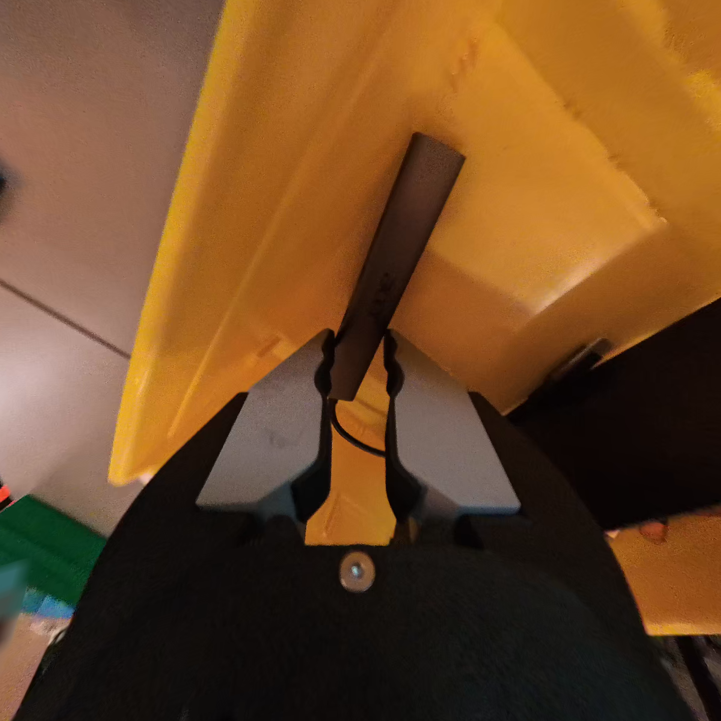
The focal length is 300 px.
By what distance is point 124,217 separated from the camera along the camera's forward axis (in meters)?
0.177

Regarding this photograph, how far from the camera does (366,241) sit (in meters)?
0.147

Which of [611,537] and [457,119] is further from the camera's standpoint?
[611,537]

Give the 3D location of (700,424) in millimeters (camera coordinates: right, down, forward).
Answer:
(110, 21, 98)

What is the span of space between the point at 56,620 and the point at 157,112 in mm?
799

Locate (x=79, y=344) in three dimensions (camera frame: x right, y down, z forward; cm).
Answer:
(-24.1, -1.4, 25.9)

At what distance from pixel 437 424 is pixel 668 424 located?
9.0cm

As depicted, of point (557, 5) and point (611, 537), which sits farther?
point (611, 537)

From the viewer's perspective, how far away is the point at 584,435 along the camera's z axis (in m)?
0.130

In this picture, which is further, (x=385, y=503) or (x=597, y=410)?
(x=385, y=503)

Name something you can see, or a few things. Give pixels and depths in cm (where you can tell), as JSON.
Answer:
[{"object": "yellow bin", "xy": [296, 163], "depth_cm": 6.4}, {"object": "long dark grey hub", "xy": [406, 249], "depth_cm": 12.6}, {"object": "green block", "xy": [42, 546]}, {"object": "thin black cable", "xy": [351, 439]}]

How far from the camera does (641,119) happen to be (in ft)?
0.259

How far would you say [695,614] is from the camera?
0.161 m

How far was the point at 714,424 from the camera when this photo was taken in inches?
3.73

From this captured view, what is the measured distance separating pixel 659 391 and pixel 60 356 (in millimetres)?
420

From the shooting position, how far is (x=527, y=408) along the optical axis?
16.4cm

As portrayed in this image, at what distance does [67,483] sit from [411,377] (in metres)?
0.637

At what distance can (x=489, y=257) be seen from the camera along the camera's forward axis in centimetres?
13.4
